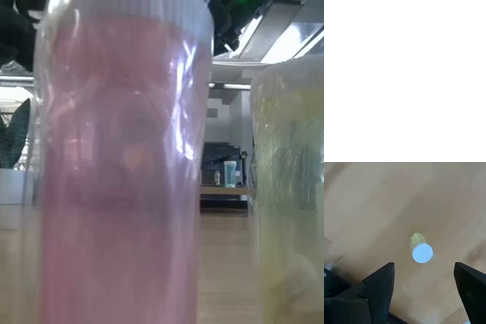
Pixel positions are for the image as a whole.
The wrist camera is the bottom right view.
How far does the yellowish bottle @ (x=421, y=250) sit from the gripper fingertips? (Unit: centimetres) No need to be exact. 8
